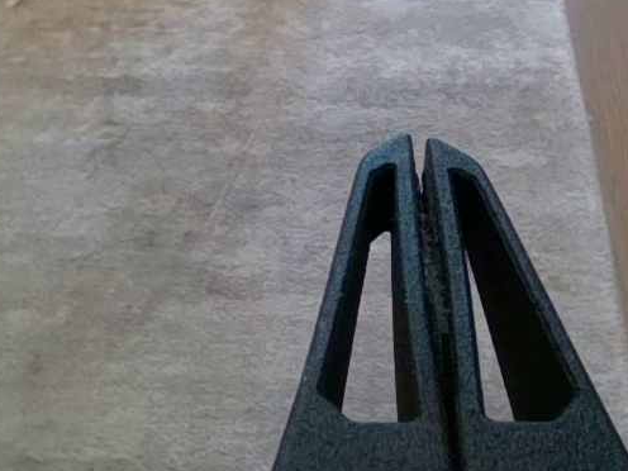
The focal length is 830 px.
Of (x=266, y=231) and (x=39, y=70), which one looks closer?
(x=266, y=231)

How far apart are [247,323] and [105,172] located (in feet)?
0.972

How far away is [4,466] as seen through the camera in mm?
799

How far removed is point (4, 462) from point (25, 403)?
0.063m

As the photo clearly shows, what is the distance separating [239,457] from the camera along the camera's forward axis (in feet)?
2.615

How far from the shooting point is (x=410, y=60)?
116.0 centimetres

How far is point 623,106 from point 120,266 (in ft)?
2.274

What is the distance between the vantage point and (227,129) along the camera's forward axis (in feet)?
3.541

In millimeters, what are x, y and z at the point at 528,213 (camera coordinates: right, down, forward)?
(256, -26, 960)

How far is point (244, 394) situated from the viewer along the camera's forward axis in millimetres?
839

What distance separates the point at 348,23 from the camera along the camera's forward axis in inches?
47.94

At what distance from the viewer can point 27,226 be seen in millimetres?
986

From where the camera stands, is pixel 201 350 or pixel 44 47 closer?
pixel 201 350

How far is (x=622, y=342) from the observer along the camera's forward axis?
0.859m

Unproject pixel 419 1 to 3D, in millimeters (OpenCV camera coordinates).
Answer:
(164, -362, 1246)

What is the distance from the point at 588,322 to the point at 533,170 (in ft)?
0.755

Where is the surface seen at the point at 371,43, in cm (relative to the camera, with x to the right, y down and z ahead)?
(8.5, -28.2, 118.6)

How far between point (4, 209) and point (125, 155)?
16.1 centimetres

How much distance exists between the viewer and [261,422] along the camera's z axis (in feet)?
2.690

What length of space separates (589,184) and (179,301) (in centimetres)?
51.9
